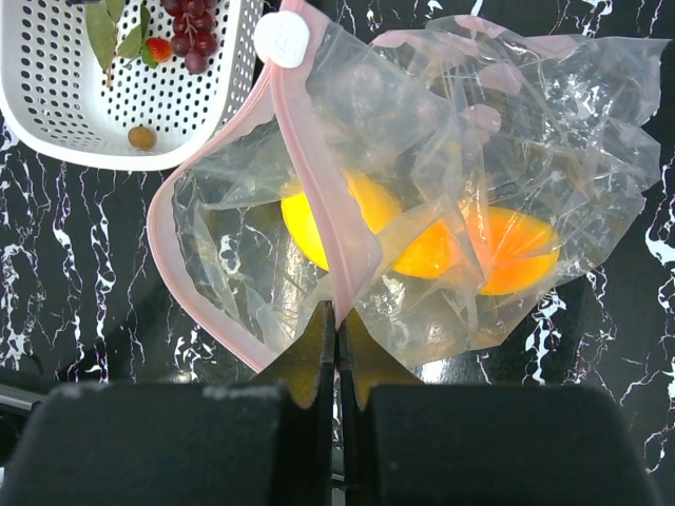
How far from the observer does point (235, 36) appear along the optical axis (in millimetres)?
321

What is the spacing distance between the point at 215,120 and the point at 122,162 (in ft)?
0.30

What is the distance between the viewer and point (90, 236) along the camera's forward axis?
1.538ft

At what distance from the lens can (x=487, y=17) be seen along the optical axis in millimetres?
351

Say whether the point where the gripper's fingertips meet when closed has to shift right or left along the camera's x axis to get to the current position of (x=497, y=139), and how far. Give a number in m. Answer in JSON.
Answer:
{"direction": "right", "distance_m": 0.115}

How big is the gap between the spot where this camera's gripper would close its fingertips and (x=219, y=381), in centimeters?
34.0

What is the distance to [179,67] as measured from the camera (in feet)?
1.37

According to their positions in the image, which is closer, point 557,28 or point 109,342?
point 557,28

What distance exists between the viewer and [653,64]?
1.061ft

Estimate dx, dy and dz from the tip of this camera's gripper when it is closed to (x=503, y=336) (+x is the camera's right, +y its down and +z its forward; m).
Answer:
(0.144, 0.050, 0.213)

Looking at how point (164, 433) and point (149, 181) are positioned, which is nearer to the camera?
point (164, 433)

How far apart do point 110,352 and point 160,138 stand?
0.25 metres

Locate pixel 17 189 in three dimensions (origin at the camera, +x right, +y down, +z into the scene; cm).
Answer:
(-38.9, -8.2, 48.9)

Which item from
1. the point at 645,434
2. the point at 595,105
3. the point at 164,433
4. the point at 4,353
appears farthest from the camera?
the point at 4,353

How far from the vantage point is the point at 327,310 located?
13.6cm

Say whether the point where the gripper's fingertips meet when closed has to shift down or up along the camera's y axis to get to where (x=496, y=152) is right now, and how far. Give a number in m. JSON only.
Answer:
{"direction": "up", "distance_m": 0.096}

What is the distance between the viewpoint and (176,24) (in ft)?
1.30

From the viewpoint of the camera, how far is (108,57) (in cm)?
43.6

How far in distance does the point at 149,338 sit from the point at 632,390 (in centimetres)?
47.6

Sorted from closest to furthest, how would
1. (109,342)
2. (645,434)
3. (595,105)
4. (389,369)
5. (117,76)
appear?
(389,369)
(595,105)
(645,434)
(117,76)
(109,342)

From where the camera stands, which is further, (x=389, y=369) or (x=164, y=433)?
(x=389, y=369)

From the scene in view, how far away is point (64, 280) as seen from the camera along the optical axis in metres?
0.48

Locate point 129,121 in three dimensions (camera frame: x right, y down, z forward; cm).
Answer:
(-22.7, -14.5, 43.8)

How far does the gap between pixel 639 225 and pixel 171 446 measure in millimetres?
400

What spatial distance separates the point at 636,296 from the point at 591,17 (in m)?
0.23

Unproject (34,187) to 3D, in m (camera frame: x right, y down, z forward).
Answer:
(-0.364, -0.083, 0.483)

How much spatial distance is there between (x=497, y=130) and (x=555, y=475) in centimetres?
30.7
